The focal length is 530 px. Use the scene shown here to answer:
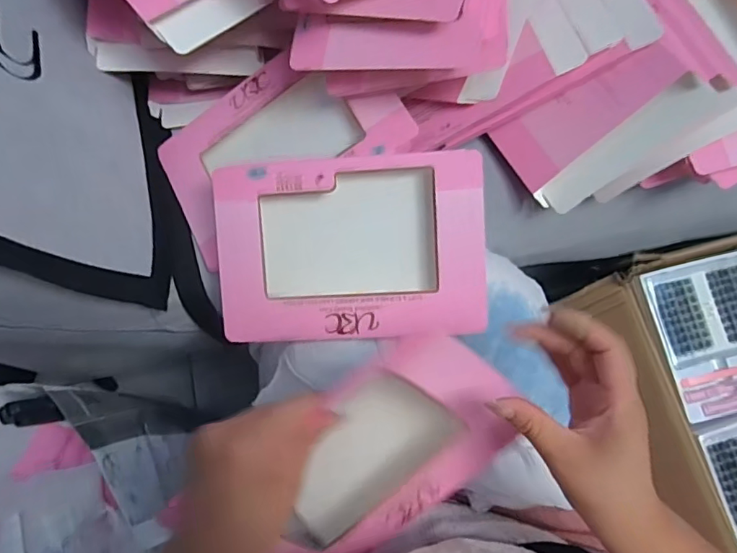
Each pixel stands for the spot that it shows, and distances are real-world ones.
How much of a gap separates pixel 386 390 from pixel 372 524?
0.10 m

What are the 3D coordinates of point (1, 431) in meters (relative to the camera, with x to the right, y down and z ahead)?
(-0.496, 0.209, 0.708)

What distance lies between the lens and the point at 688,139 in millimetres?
488

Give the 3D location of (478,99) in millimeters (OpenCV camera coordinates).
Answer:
(101, -161, 480)

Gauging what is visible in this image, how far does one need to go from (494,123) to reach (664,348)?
0.34 m

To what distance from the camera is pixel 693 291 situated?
2.060 feet

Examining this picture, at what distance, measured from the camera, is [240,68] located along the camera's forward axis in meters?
0.55

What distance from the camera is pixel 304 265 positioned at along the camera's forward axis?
47.1cm

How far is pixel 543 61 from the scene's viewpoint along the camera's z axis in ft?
1.52

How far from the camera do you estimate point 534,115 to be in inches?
20.65

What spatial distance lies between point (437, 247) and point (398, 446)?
0.554ft

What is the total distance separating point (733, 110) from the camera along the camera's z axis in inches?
18.51

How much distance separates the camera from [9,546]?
0.67 m

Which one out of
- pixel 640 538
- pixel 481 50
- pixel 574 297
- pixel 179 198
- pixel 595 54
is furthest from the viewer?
pixel 574 297

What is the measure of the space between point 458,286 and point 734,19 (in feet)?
1.34

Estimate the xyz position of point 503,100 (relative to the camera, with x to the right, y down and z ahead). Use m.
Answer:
(0.120, -0.157, 0.469)

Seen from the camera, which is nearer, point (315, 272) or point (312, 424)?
point (312, 424)

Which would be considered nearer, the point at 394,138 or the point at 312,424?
the point at 312,424

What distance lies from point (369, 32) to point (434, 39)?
0.05 metres

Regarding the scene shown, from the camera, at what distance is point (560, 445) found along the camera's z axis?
30.7 centimetres

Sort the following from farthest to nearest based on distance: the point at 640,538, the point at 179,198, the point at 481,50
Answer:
the point at 179,198
the point at 481,50
the point at 640,538

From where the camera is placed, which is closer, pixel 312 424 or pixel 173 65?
pixel 312 424

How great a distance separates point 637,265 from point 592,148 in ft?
0.68
